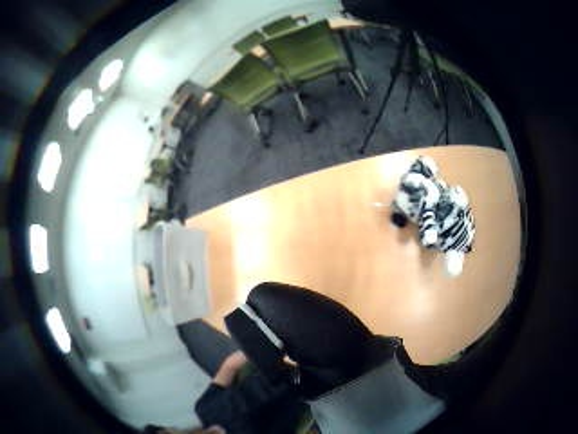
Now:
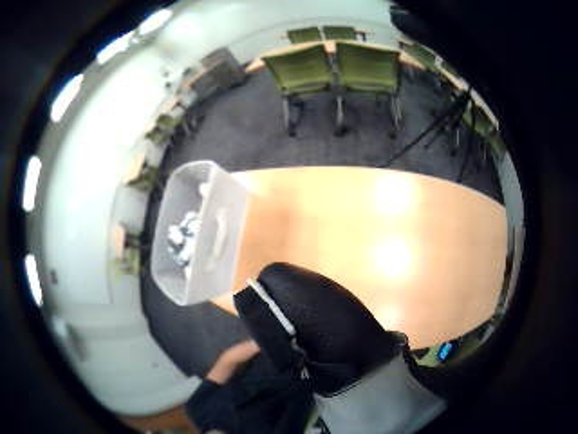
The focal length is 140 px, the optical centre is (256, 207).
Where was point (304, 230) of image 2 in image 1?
[237, 259]
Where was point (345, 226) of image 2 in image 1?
[266, 253]
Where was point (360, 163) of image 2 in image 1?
[337, 154]
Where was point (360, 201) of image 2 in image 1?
[276, 225]
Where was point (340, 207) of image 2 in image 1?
[259, 234]
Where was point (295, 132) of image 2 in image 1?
[269, 143]
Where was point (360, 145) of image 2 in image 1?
[333, 134]
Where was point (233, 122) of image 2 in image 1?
[217, 148]
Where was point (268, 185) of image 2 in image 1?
[212, 223]
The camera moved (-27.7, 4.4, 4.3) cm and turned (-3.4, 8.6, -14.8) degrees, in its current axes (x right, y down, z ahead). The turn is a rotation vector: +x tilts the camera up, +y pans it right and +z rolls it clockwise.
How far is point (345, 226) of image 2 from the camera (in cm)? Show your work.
Same point in image 1: (266, 253)
Lens distortion: too large to triangulate
Depth by eye ≈ 31.1 cm
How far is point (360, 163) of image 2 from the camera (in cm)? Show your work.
Same point in image 1: (337, 154)
Lens distortion: too large to triangulate
Depth by eye ≈ 91.9 cm
